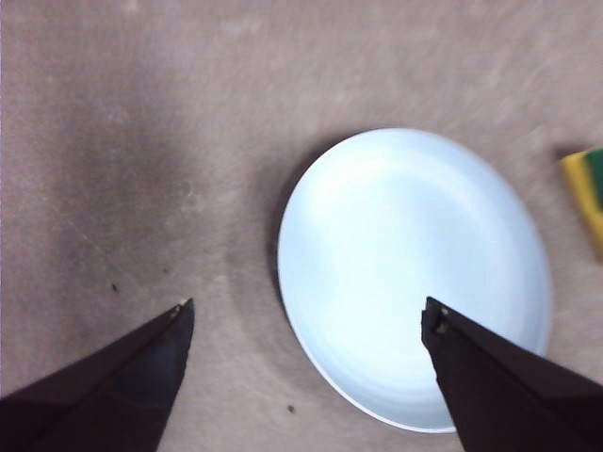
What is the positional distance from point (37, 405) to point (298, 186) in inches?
9.06

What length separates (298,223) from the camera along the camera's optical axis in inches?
11.18

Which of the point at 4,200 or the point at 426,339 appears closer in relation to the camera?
the point at 426,339

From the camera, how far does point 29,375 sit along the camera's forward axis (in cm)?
21.9

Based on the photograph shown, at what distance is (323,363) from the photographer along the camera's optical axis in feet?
0.862

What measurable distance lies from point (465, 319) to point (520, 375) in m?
0.029

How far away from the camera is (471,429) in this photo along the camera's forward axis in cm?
10.3

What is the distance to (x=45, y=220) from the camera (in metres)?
0.243

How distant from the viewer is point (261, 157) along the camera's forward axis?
29.6cm

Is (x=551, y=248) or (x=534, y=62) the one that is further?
(x=534, y=62)

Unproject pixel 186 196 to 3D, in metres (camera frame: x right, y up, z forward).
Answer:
(-0.078, 0.019, 0.272)

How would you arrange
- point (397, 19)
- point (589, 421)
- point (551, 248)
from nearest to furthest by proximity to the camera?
point (589, 421) → point (551, 248) → point (397, 19)

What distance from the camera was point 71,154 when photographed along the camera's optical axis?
25.8 cm

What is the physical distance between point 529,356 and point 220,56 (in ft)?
0.947

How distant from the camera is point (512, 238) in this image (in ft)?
1.046

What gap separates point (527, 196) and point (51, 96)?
0.361 meters

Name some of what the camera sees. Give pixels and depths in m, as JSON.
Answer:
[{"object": "sponge", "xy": [588, 194], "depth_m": 0.366}, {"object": "plate", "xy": [415, 273], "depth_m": 0.301}]

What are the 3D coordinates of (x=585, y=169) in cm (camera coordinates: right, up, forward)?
(23.5, 4.8, 36.5)
